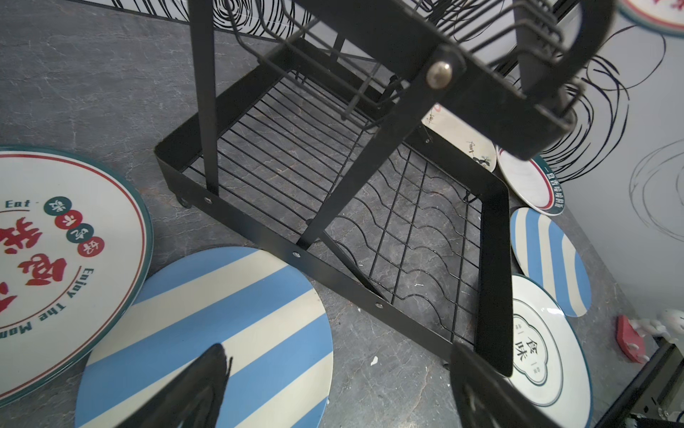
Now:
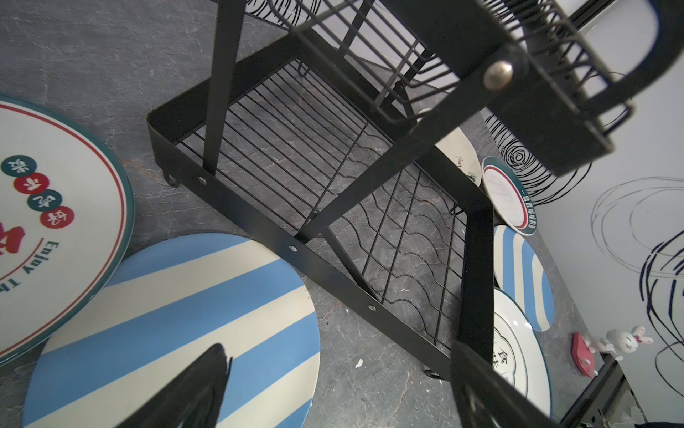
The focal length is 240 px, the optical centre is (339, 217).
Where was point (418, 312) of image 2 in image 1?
[433, 306]
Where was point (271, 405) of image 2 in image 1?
[289, 404]
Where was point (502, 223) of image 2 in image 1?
[524, 205]
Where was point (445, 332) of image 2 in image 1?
[465, 324]
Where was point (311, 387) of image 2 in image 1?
[326, 386]
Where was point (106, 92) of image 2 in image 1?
[123, 130]
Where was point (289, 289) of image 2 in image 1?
[299, 293]
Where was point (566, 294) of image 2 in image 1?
[606, 275]
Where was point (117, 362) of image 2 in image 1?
[149, 370]
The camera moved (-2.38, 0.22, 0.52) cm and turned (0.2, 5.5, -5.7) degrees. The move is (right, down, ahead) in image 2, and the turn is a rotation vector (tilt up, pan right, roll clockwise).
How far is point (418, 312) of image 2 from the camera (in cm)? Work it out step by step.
Match in image 1: (433, 306)
Lens distortion: small
With the camera's turn undone = (433, 306) rotated by (-0.2, -5.5, 5.7) degrees = (399, 312)
Parallax in x = 399 − 418 = -19 px
Pixels from centre = 399 − 339 = 60 px
Depth = (focal length × move right − pixels from centre × move ahead) / parallax = (240 × (-2.38) − 60 × 0.52) / (-19) = (-571.2 − 31.2) / (-19) = -602.4 / (-19) = 31.7 cm
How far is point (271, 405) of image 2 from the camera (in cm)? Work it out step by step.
Match in image 1: (289, 404)
Lens distortion: small, but non-square pixels can throw off triangulation
Estimated depth ≈ 21.6 cm
